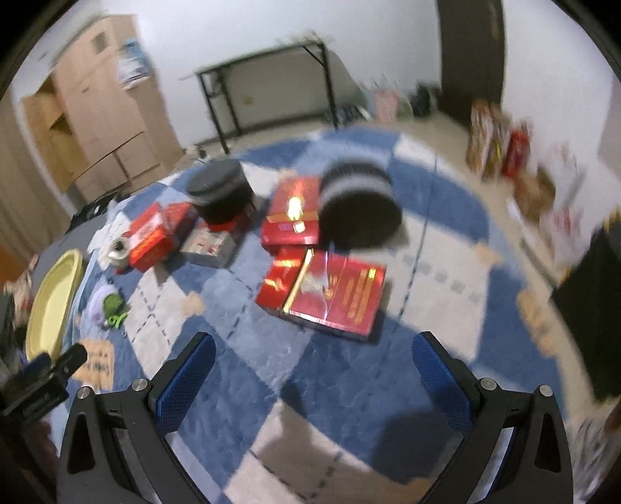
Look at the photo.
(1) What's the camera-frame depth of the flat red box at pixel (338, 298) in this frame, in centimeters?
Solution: About 19.8 centimeters from the camera.
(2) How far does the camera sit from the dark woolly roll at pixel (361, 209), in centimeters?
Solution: Roughly 22.1 centimeters from the viewpoint.
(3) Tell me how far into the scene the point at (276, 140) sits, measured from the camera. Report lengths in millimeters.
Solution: About 1710 millimeters.
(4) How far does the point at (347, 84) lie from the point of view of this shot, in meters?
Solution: The point at (347, 84) sits about 1.665 meters away.
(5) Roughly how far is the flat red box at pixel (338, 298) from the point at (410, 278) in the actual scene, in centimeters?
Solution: roughly 8.4 centimeters
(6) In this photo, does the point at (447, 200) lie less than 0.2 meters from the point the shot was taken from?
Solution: No
